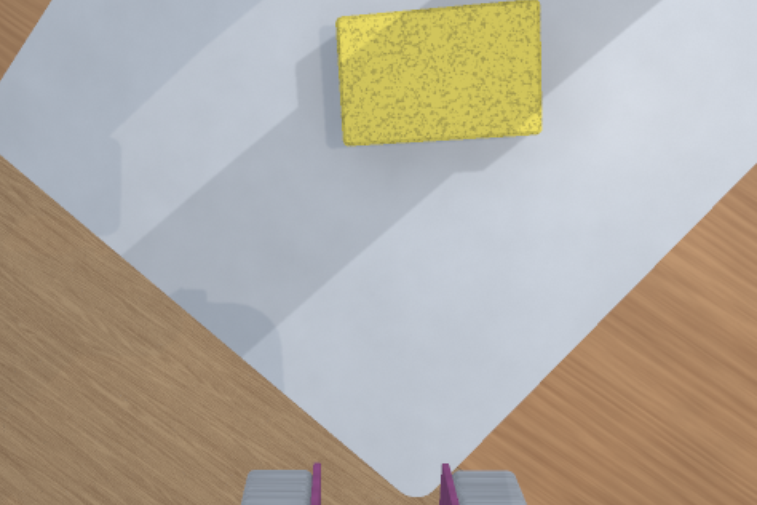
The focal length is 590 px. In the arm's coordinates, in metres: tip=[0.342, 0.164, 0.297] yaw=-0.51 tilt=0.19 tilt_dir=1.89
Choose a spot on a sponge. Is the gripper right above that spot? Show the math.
Sponge: pixel (441, 74)
Spot straight below the gripper: (415, 235)
Offset right in the picture ≈ 0.010 m
Offset up in the picture ≈ 0.082 m
Picture right, in the arm's axes = (cos(yaw), sin(yaw)) = (cos(-0.51), sin(-0.51)) = (0.873, -0.488)
Picture up, in the arm's axes = (-sin(yaw), cos(yaw)) = (0.488, 0.873)
Move = offset right × picture right + offset up × picture up = 0.010 × (0.873, -0.488) + 0.082 × (0.488, 0.873) = (0.049, 0.067) m
Target = tip + move = (0.342, 0.164) + (0.049, 0.067) = (0.391, 0.231) m
Distance to move = √(0.049² + 0.067²) = 0.083 m
Lined up (within 0.02 m)? 0.083 ≥ 0.02, so no
